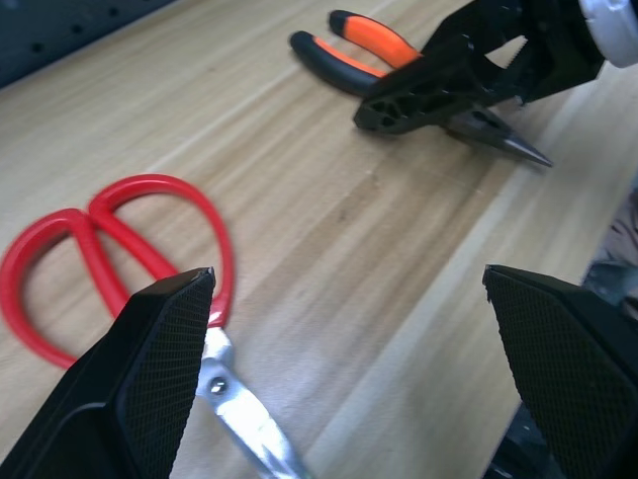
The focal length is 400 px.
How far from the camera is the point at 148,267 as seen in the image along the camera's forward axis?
16.6 cm

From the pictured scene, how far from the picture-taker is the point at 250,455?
0.472ft

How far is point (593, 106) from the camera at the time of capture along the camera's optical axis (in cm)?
24.4

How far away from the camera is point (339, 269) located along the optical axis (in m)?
0.180

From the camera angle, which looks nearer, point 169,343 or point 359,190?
point 169,343

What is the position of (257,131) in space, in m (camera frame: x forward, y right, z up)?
(0.212, -0.033, 0.057)

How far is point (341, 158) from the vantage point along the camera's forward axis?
0.679ft

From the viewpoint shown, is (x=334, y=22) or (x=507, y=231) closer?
(x=507, y=231)

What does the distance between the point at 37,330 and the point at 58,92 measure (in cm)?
13.2

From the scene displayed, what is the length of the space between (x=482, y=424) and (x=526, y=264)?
0.079 m

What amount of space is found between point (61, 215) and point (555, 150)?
254 millimetres

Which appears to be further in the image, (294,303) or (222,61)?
(222,61)

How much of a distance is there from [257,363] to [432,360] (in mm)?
72

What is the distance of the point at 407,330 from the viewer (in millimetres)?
170

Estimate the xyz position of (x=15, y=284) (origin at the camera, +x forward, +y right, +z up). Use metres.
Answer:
(0.161, -0.123, -0.018)

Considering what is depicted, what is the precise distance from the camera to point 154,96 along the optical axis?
0.218m

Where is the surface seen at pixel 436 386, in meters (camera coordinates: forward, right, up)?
(0.160, 0.047, -0.059)

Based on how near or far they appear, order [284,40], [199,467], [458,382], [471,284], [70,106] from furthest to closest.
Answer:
[284,40] > [70,106] > [471,284] > [458,382] > [199,467]

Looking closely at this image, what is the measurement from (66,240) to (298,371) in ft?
0.386

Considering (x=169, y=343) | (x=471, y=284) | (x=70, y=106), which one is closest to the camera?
(x=169, y=343)

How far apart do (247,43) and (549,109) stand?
188 millimetres

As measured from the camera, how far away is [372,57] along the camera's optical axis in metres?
0.255

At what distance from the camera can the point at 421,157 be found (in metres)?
0.213
